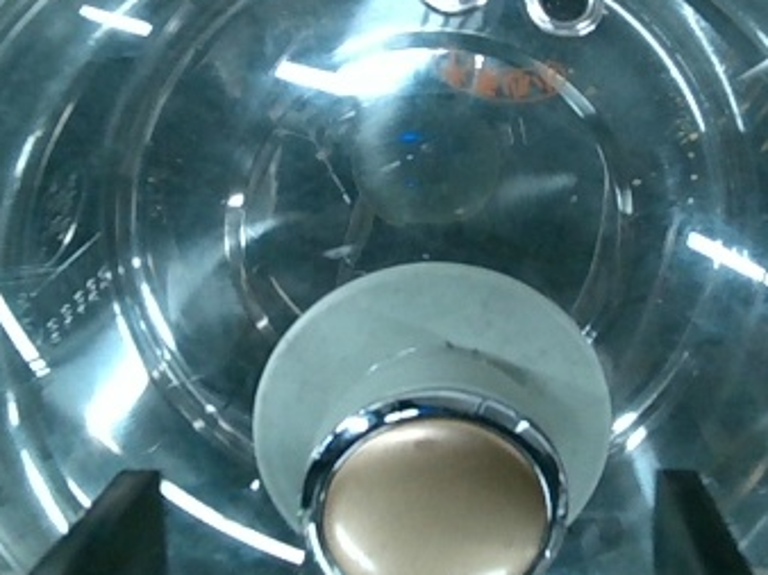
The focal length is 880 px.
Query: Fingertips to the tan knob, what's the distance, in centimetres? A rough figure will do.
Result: 2 centimetres
